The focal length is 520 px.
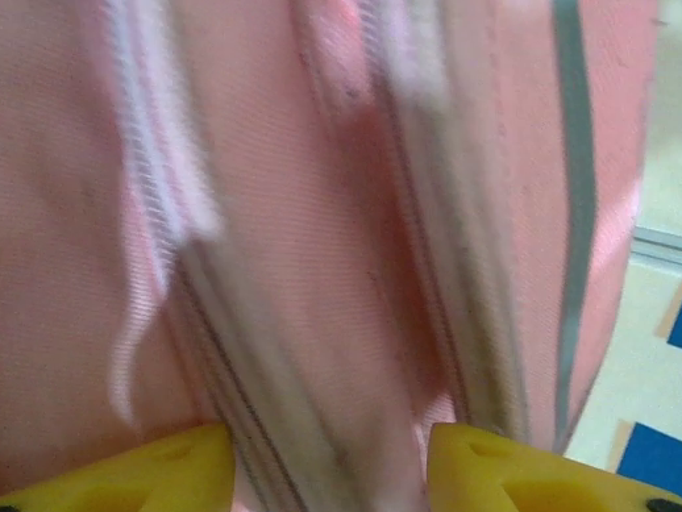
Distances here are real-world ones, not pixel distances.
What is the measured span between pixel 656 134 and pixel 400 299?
1.998ft

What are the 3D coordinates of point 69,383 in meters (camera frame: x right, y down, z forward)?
(-0.043, 0.020, 0.080)

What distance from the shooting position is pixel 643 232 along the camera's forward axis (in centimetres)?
72.4

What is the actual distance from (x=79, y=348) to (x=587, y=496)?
3.00 inches

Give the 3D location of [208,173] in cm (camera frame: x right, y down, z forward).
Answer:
(-1.9, -1.2, 7.2)

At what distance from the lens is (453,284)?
8.9 centimetres

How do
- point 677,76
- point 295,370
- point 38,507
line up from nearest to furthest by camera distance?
1. point 38,507
2. point 295,370
3. point 677,76

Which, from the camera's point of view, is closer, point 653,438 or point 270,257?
point 270,257

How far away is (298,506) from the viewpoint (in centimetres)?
8.9

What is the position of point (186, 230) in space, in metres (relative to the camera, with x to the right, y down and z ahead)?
(-0.023, -0.004, 0.075)

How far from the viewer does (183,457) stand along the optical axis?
7.6 centimetres

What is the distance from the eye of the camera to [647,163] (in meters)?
0.62

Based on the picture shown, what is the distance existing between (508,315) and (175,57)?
6.8 centimetres

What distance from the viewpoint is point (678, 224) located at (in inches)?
26.86

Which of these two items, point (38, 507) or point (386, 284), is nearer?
point (38, 507)

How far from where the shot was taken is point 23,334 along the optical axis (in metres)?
0.08

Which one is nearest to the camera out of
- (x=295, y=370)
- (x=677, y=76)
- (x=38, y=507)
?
(x=38, y=507)

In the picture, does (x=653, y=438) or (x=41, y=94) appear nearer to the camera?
(x=41, y=94)

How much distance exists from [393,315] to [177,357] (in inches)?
1.51

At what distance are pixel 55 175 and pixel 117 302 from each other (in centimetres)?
2.1

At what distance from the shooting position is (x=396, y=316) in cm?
9.5

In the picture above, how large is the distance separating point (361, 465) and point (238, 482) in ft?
0.07

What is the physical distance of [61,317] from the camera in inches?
3.09
